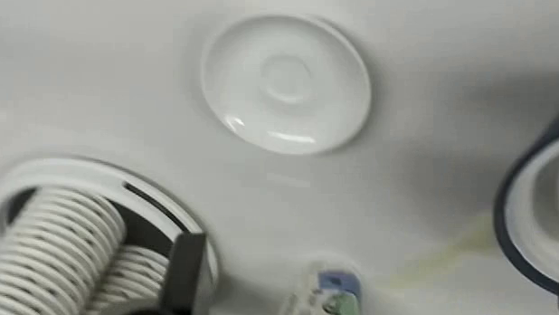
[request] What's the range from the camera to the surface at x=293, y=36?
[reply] Approximately 44.5 centimetres.
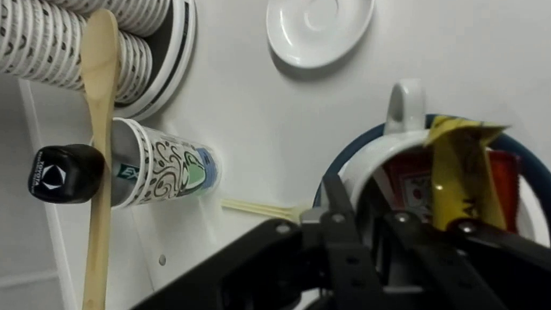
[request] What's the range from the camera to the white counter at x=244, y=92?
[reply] Approximately 45.0 centimetres.
